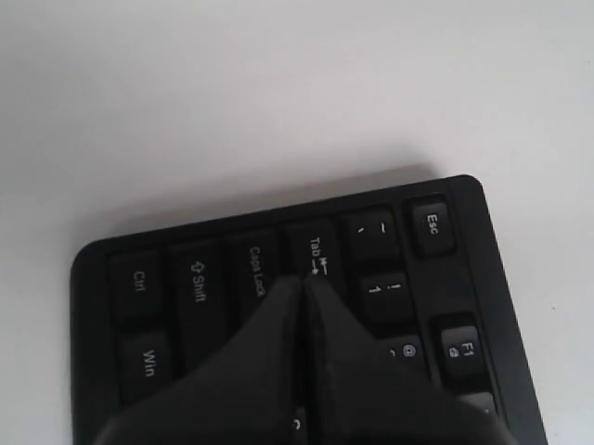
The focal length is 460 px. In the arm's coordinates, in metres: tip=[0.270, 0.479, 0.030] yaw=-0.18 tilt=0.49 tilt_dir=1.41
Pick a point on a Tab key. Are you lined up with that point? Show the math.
Tab key: pixel (316, 250)
Spot straight below the gripper: (298, 313)
Offset right in the picture ~ 0.005 m
Offset up in the picture ~ 0.022 m
Picture right, in the arm's axes = (cos(yaw), sin(yaw)) = (cos(-0.18), sin(-0.18)) = (0.984, -0.179)
Picture up, in the arm's axes = (-sin(yaw), cos(yaw)) = (0.179, 0.984)
Move = offset right * picture right + offset up * picture up = 0.005 * (0.984, -0.179) + 0.022 * (0.179, 0.984) = (0.009, 0.021) m
Goal = tip + move = (0.270, 0.479) + (0.009, 0.021) = (0.279, 0.500) m
Length of the move = sqrt(0.009**2 + 0.021**2) = 0.023 m
Lined up (within 0.02 m)? 0.023 >= 0.02, so no
